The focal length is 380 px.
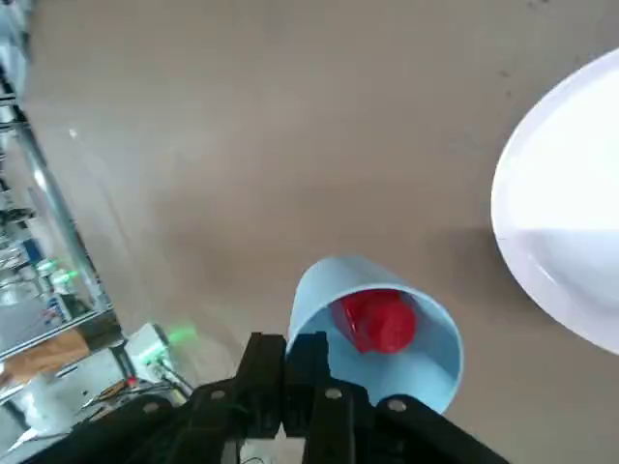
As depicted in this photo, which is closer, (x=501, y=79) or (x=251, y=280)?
(x=501, y=79)

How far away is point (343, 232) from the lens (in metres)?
0.401

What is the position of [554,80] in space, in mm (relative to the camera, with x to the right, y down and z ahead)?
(142, -91, 217)

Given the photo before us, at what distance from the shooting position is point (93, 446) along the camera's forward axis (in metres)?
0.083

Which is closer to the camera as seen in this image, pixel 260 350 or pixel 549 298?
pixel 260 350

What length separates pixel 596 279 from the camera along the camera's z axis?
23.0 centimetres

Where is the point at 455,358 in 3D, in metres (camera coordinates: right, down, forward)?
(0.059, 0.050, 0.153)

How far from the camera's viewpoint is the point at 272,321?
60.5 centimetres

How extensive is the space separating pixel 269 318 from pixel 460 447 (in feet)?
1.784

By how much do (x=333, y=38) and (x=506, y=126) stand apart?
16.4 centimetres

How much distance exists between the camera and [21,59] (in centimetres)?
124.2

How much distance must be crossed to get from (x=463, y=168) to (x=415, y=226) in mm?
70

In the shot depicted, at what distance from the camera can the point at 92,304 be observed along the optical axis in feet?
8.017

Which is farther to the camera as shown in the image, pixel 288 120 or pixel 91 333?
pixel 91 333

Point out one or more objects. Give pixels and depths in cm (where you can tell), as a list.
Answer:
- plate [567,242]: 23.3 cm
- tilted cup [387,333]
- red block [375,319]

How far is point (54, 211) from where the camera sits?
85.47 inches

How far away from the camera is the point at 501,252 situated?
0.922ft

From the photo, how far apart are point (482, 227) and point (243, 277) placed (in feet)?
1.394
